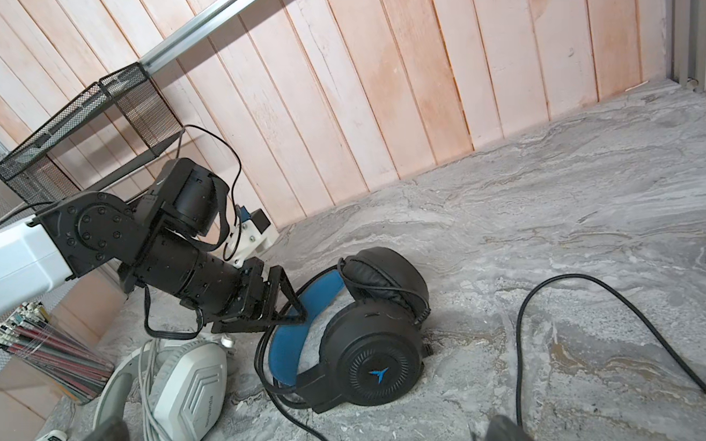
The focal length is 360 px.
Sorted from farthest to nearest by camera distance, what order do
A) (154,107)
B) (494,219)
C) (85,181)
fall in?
(85,181), (154,107), (494,219)

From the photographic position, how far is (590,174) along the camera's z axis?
1.619 ft

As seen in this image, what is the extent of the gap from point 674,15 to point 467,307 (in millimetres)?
478

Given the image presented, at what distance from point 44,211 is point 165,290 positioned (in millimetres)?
127

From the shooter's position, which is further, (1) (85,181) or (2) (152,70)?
(1) (85,181)

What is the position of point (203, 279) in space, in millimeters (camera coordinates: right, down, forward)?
(-161, 59, 364)

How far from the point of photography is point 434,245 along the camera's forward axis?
0.517 metres

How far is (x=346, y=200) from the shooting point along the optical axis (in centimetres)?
75.7

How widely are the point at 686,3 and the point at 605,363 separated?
47.8 centimetres

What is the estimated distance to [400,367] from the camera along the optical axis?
1.103 ft

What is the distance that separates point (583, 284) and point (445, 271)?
140 mm

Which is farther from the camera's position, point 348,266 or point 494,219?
point 494,219

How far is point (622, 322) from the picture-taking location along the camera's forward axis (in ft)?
1.131

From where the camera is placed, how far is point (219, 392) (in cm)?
42.6

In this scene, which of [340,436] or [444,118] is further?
[444,118]

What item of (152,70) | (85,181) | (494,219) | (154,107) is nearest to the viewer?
(494,219)

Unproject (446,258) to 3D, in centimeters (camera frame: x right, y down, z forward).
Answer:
(11.6, 4.7, 48.6)

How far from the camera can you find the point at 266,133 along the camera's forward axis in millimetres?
691

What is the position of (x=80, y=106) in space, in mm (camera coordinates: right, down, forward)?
(-463, -182, 558)

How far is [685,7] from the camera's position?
0.539 meters

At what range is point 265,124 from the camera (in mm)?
682

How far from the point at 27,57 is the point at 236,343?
0.665 m

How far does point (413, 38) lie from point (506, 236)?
0.328 metres
